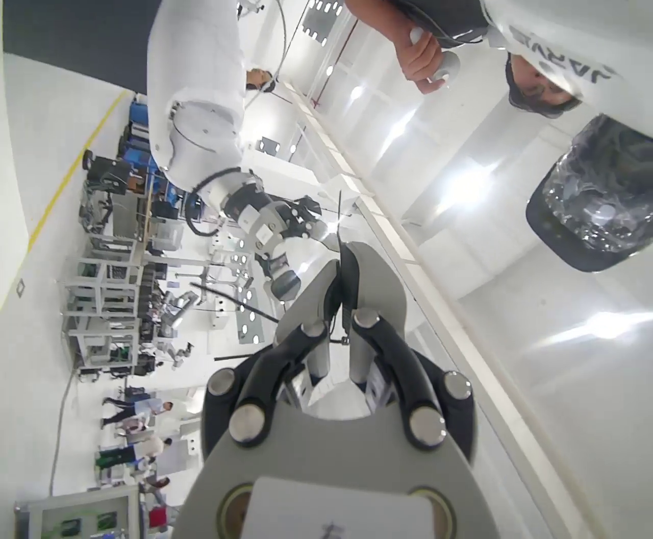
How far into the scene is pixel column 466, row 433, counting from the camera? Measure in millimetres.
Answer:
60 mm
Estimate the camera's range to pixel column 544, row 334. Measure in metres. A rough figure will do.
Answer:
2.23 m
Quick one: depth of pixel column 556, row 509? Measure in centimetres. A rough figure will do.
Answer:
163 cm
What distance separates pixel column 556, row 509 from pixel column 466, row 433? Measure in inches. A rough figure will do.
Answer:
116 in
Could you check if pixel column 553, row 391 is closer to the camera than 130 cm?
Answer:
no
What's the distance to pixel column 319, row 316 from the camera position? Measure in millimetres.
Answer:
94 mm
